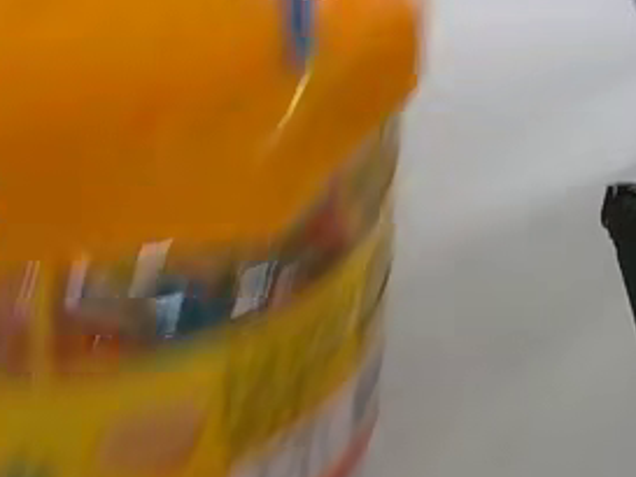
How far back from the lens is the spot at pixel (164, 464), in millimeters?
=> 166
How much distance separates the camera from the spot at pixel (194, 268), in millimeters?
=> 141
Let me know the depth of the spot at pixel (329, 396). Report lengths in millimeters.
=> 184
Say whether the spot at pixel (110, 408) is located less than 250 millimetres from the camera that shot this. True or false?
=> True
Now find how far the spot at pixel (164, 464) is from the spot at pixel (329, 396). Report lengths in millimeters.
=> 36
